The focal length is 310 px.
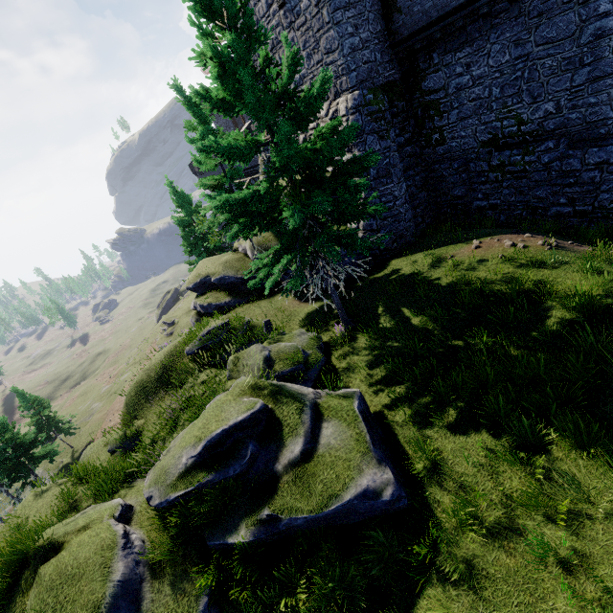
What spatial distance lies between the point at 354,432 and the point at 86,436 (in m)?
46.3

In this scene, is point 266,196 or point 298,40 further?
point 298,40

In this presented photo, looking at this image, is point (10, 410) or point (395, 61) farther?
point (10, 410)

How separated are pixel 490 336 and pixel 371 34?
15.2 metres

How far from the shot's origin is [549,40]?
11.8 metres

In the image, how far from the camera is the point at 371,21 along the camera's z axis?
1453 cm

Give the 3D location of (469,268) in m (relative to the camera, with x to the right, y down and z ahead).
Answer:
(6.42, -1.49, 12.05)

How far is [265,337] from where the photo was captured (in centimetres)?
1371

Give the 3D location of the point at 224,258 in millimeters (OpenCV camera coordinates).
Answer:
(-6400, -3780, 23953)

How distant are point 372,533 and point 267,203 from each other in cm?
928

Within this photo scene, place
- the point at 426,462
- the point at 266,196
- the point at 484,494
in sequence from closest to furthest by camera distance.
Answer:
the point at 484,494, the point at 426,462, the point at 266,196

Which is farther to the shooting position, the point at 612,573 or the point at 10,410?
the point at 10,410

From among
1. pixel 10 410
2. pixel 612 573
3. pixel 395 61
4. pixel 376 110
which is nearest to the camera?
pixel 612 573

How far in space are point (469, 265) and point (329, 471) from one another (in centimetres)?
959

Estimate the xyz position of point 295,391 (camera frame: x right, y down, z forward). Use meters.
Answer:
(-0.32, 2.47, 8.95)

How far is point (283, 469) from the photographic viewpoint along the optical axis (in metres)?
7.36

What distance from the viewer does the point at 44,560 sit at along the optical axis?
698 cm

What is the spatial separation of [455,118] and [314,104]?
10975 mm

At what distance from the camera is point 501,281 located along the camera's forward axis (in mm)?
10680

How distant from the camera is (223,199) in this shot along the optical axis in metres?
9.27

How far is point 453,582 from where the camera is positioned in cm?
557

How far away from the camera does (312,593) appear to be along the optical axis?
21.0 ft

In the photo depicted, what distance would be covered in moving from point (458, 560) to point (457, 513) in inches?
29.9
